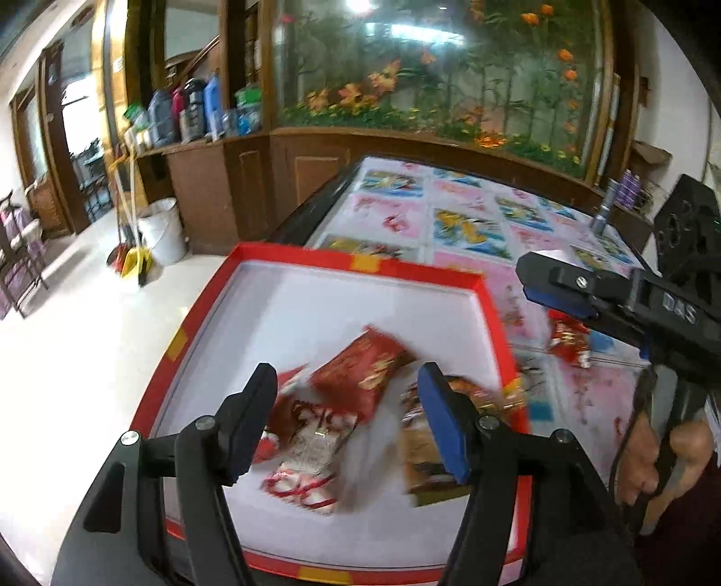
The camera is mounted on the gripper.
[INFO] pixel of the white bucket: (162, 230)
